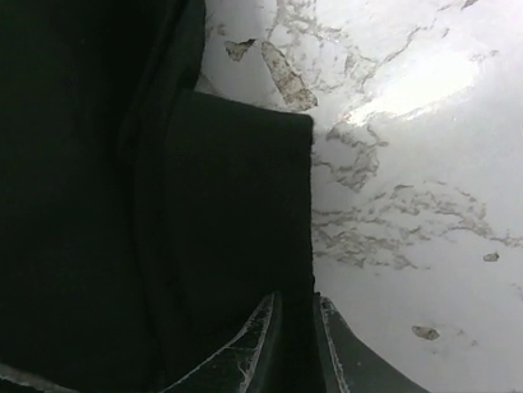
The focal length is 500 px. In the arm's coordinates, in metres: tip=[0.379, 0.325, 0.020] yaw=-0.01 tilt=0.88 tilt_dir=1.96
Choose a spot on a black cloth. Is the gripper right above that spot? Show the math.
Black cloth: at (13, 163)
Spot straight below the gripper: (296, 310)
Offset right in the image: about -0.063 m
Offset up in the image: about 0.043 m
Image right, in the arm's axes = (cos(yaw), sin(yaw)) = (cos(-0.01), sin(-0.01)) = (1.000, -0.010)
Image up, in the arm's axes = (-sin(yaw), cos(yaw)) = (0.010, 1.000)
Move = offset right * image right + offset up * image up = -0.063 * (1.000, -0.010) + 0.043 * (0.010, 1.000) = (-0.063, 0.044) m
Target = tip + move = (0.379, 0.325) + (-0.063, 0.044) = (0.316, 0.369) m
Length of the move = sqrt((-0.063)^2 + 0.044^2) = 0.077 m
Lined up (within 0.02 m)? 0.077 >= 0.02, so no
